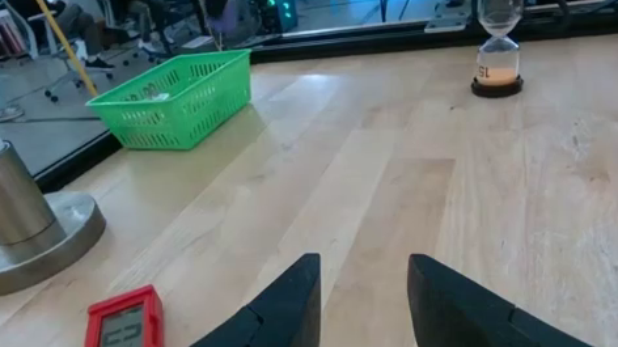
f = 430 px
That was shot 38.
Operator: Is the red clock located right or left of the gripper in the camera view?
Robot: left
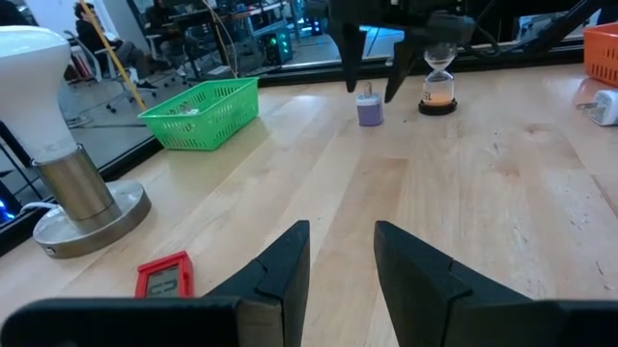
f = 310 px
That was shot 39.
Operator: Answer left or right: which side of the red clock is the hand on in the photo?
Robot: right
